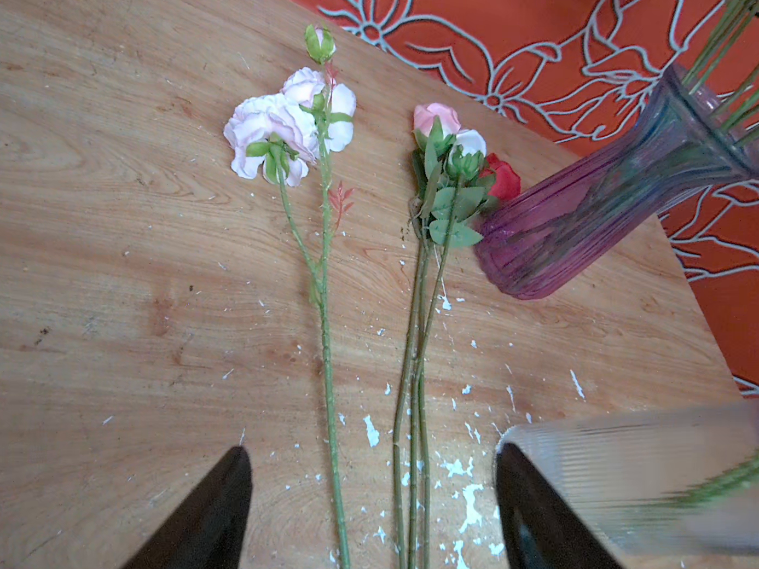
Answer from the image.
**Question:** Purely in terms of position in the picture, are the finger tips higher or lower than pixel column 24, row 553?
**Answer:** In the picture, the finger tips appear higher than pixel column 24, row 553.

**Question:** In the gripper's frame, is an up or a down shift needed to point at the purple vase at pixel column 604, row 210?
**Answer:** It's down in the gripper's frame.

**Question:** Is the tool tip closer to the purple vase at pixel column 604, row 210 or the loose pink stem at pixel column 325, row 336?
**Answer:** I'd say the loose pink stem.

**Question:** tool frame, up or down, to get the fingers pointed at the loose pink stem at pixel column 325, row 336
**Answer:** The gripper should go down.

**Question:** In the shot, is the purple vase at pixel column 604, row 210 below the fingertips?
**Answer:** No.

